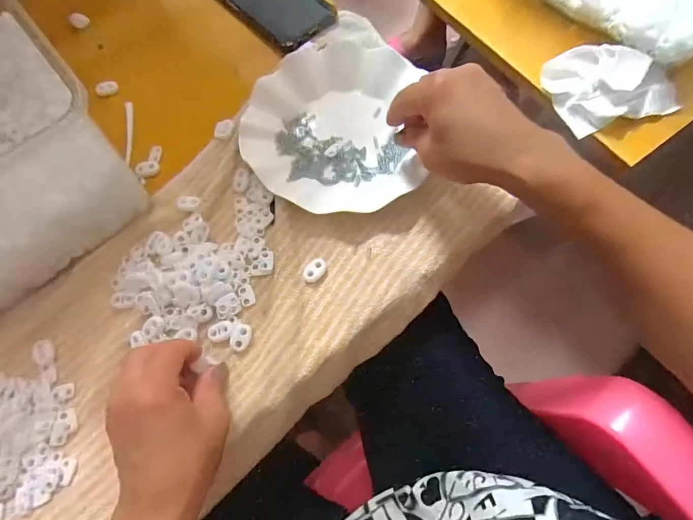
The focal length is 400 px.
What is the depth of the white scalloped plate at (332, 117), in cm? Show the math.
Edges: (239, 153), (416, 154)
Real size ≈ 16.8 cm
Apparent size = √((416 − 239)² + (154 − 153)²) = 177 px
Depth = focal length × real size / apparent size = 400 × 16.8 / 177 = 38.0 cm
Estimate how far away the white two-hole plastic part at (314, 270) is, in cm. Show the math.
Edges: (304, 280), (325, 261)
Real size ≈ 2.5 cm
Apparent size = √((325 − 304)² + (280 − 261)²) = 28 px
Depth = focal length × real size / apparent size = 400 × 2.5 / 28 = 35.7 cm
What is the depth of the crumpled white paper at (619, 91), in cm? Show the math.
Edges: (551, 101), (665, 70)
Real size ≈ 11.3 cm
Apparent size = √((665 − 551)² + (101 − 70)²) = 118 px
Depth = focal length × real size / apparent size = 400 × 11.3 / 118 = 38.3 cm
